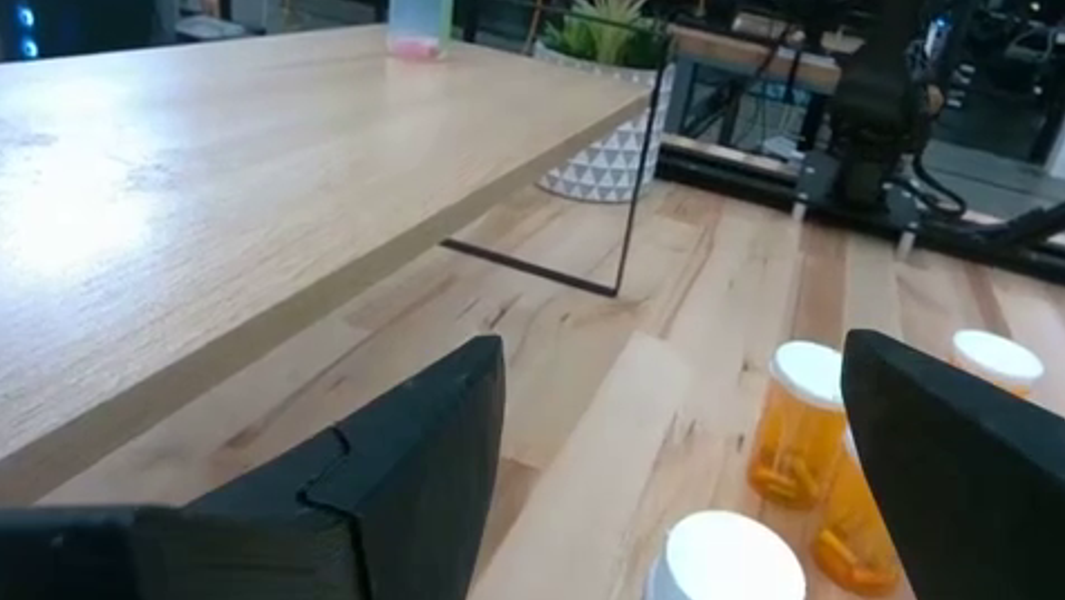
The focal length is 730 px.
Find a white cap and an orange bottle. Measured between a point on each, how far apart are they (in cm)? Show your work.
White cap: pixel (806, 366), depth ≈ 33.4 cm
Orange bottle: pixel (802, 422), depth ≈ 32.3 cm
Gap across the image ≈ 2.4 cm
Depth gap = 33.4 − 32.3 = 1.1 cm
Distance = √(gap across the image² + depth gap²) = √(2.4² + 1.1²) = 2.6 cm
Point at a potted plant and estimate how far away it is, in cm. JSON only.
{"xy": [607, 41], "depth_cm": 64.2}
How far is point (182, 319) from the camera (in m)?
0.15
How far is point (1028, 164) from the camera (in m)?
3.92
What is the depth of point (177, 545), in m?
0.04
